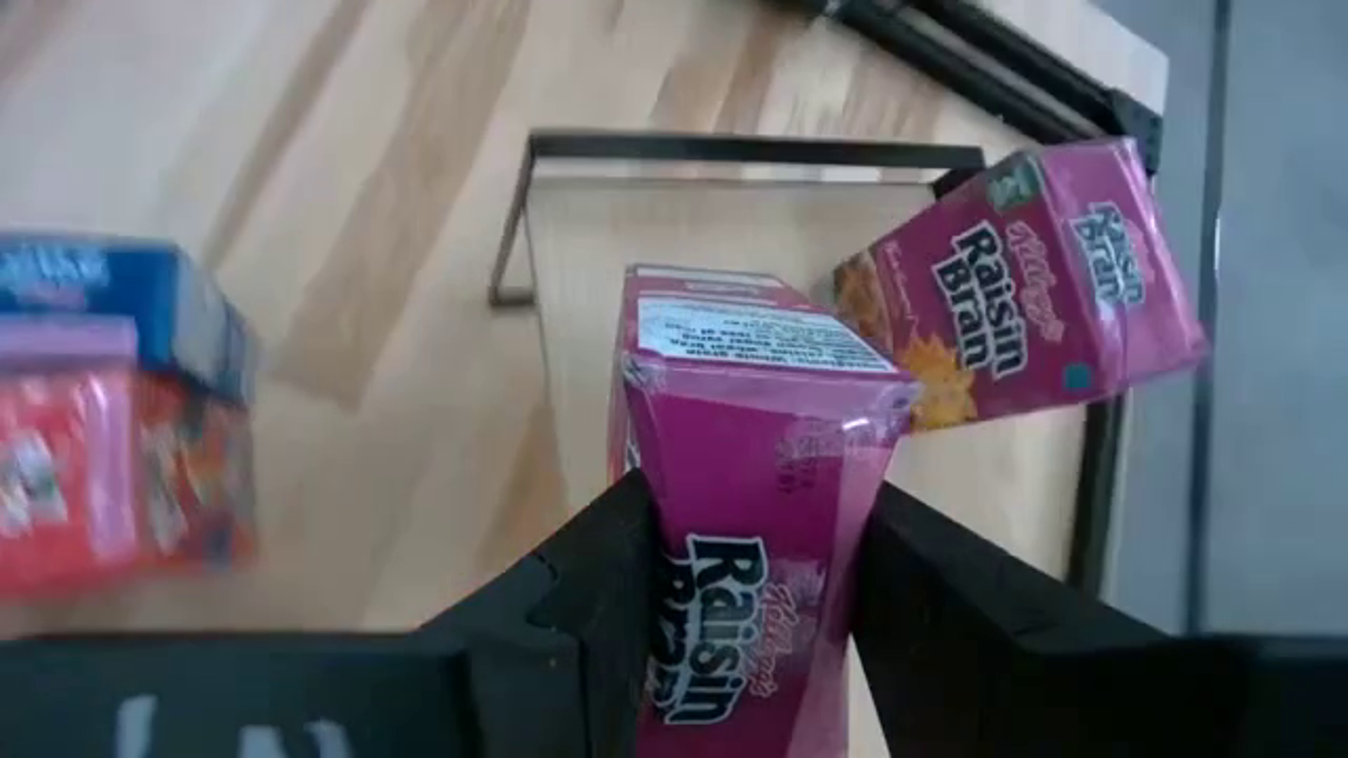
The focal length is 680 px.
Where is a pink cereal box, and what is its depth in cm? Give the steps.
Pixel: (1018, 297)
Edges: (962, 187), (1043, 406)
Span in the image = sqrt((1043 - 962)^2 + (406 - 187)^2) = 233 px
Real span ≈ 7.1 cm
Depth = focal length * real span / span in the image = 680 * 7.1 / 233 = 20.7 cm
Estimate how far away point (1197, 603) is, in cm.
156.8
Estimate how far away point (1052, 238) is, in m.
0.184
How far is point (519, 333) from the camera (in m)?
0.390
